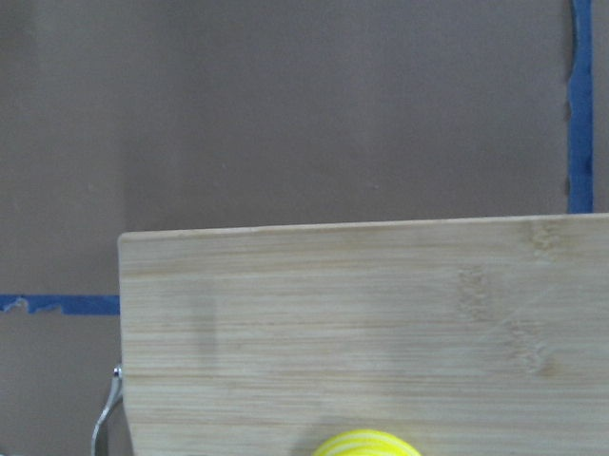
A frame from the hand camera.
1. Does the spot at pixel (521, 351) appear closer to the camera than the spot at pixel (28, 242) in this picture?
yes
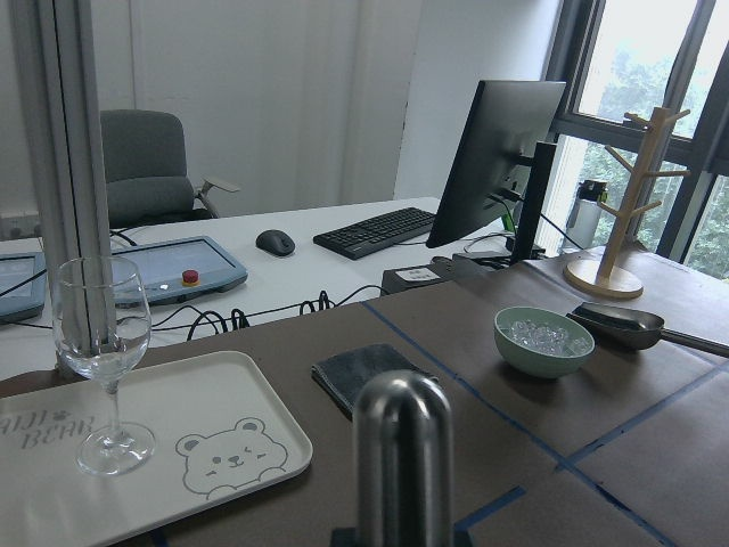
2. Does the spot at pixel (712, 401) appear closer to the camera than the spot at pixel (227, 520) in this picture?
no
